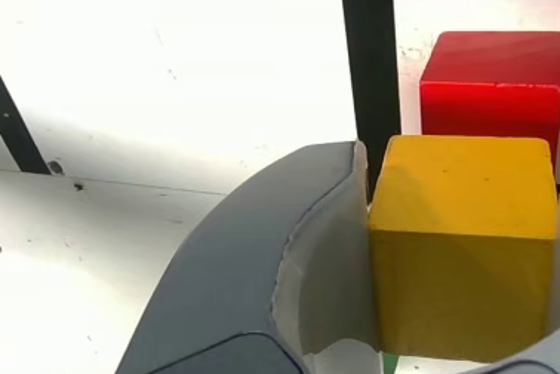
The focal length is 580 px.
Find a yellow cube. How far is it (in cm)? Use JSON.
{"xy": [462, 239], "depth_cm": 11.6}
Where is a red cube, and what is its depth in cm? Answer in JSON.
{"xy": [494, 98], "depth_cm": 16.1}
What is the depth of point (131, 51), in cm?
23.4
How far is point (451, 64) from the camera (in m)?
0.17
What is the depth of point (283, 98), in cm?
22.8
